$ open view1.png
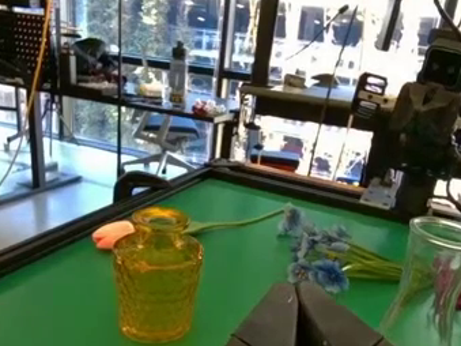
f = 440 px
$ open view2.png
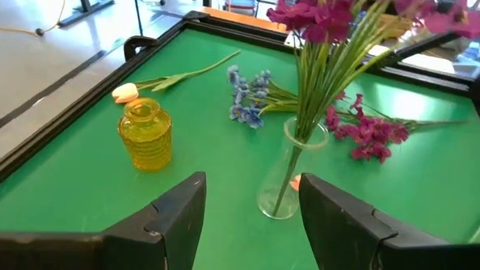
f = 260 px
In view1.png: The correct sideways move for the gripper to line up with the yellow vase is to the left.
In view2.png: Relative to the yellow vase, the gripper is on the right.
